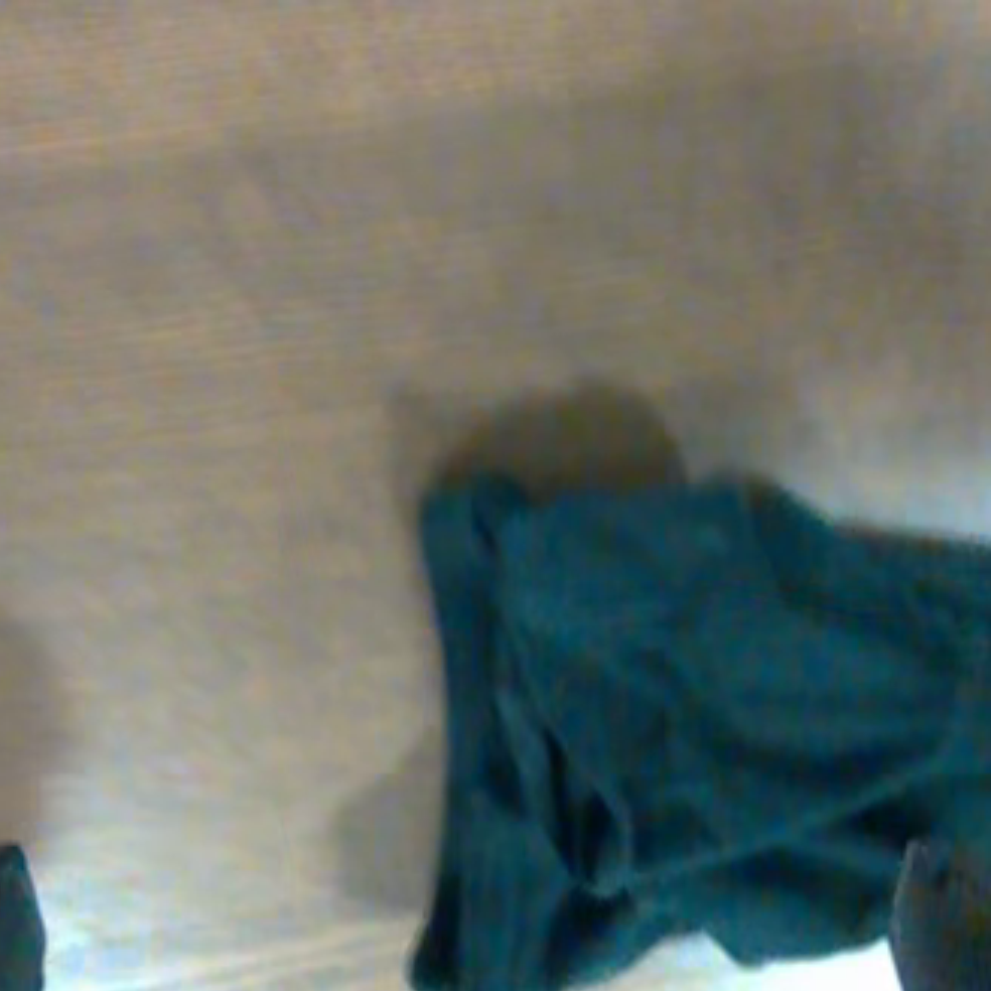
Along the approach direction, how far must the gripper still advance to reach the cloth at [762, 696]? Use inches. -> 6.4 in
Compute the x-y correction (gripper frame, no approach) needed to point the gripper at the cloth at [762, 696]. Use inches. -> 3.3 in right, 3.5 in down
